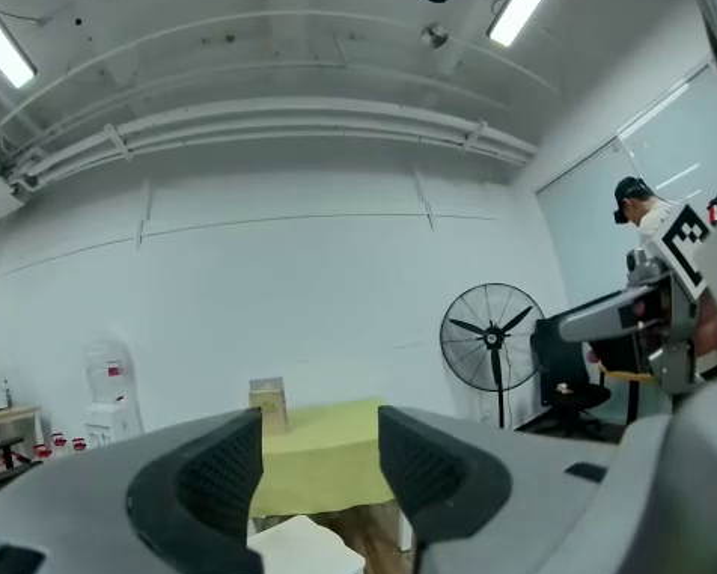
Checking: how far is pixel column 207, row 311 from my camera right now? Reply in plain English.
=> About 4.6 ft from the camera.
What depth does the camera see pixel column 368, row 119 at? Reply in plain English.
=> That's 5.2 ft.
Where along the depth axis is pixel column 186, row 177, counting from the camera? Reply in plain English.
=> Roughly 5.2 ft from the viewpoint.
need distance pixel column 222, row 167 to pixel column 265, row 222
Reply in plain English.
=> Roughly 2.4 ft.
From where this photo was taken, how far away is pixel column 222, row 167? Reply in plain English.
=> Depth: 5.5 ft.
